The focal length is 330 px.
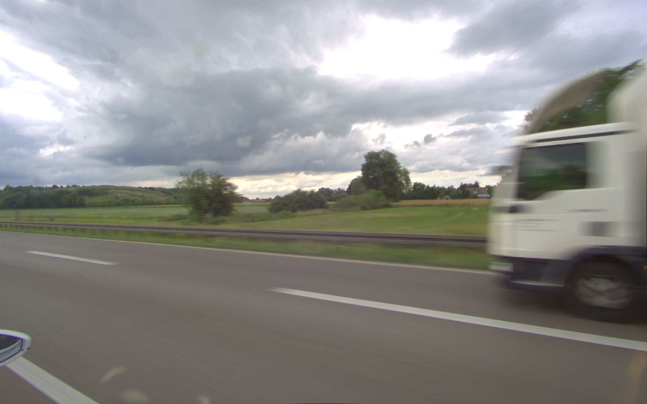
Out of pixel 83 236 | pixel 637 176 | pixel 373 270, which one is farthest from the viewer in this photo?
pixel 83 236

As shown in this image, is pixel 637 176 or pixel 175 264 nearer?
pixel 637 176

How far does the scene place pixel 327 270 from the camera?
8042 millimetres

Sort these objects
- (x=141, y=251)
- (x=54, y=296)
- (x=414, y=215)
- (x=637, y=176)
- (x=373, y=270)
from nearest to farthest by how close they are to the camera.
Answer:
(x=637, y=176) < (x=54, y=296) < (x=373, y=270) < (x=141, y=251) < (x=414, y=215)

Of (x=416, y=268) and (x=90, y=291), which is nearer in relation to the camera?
(x=90, y=291)

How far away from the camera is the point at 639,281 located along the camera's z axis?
4.05m

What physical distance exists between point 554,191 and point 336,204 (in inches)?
2889

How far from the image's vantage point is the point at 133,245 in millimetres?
14127

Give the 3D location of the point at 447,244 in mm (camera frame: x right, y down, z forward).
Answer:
(3262, 914, 8725)

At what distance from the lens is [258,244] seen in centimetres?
1373

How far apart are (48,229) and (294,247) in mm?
21277

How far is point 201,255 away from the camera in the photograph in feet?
35.6

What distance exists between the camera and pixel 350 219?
39.1 metres

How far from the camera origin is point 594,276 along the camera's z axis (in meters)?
4.38

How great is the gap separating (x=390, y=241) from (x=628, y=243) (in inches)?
227

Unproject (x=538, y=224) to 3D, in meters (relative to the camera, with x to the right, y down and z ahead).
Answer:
(3.08, 0.22, 4.75)

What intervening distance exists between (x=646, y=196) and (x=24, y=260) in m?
14.7

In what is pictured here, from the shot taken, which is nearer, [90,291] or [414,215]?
[90,291]

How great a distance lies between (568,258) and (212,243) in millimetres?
12292

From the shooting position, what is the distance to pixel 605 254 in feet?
13.9

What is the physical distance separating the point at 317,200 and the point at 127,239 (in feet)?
177

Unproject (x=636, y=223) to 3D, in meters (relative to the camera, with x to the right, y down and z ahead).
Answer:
(3.85, 0.18, 4.08)

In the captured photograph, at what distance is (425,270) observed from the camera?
8026mm
